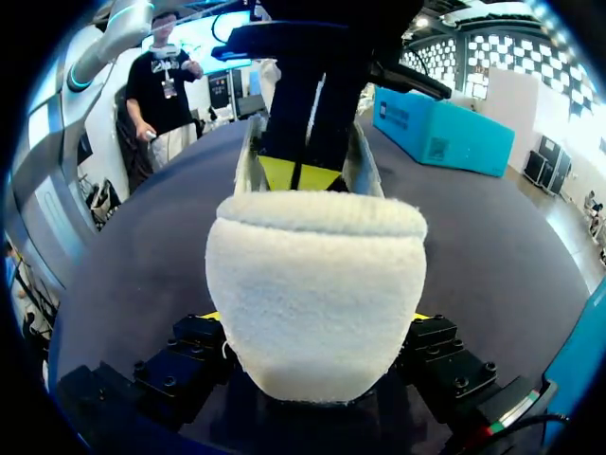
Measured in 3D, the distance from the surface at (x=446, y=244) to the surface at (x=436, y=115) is 25.8 cm.
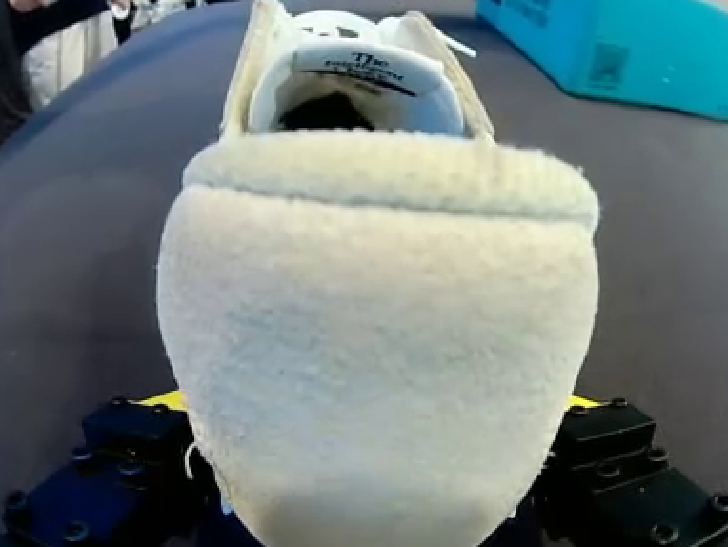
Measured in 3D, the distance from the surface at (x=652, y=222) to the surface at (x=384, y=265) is 24.3 cm.
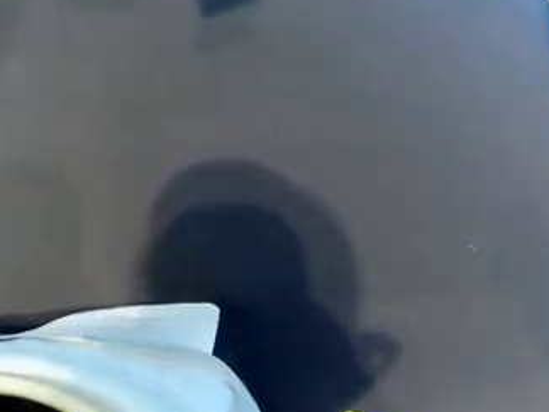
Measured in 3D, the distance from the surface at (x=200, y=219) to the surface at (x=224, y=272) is 2.6 cm.
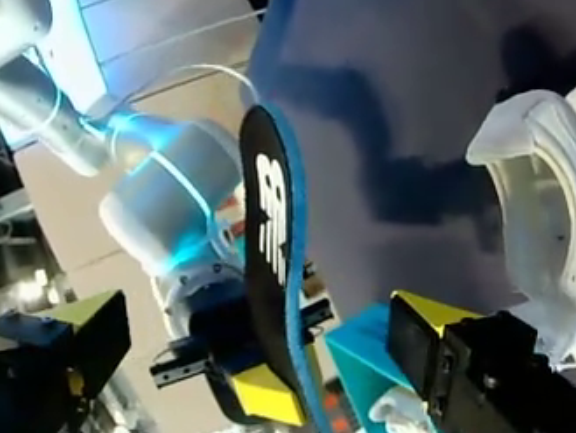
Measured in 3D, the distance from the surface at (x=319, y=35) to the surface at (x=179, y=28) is 198.0 cm.
